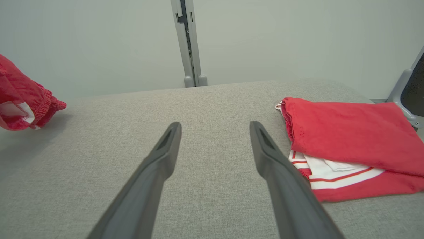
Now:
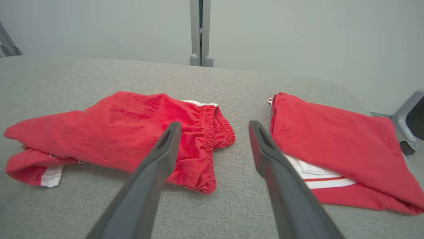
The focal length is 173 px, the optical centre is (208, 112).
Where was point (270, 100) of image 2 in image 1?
[278, 107]
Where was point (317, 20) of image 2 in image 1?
[298, 24]
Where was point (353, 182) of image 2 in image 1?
[382, 170]
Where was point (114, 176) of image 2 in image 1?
hidden
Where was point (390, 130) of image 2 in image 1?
[398, 113]
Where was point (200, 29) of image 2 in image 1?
[189, 51]
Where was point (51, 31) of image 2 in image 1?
[42, 77]
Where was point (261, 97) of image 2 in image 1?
[269, 105]
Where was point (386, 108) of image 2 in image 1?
[379, 93]
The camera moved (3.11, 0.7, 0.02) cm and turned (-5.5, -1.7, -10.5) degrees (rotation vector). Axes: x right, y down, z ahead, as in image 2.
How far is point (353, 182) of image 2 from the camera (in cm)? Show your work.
Match in image 1: (382, 170)
Lens distortion: too large to triangulate
Depth by eye ≈ 22.5 cm
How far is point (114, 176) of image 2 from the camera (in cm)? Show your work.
Match in image 1: hidden, so can't triangulate
Depth by eye ≈ 22.3 cm
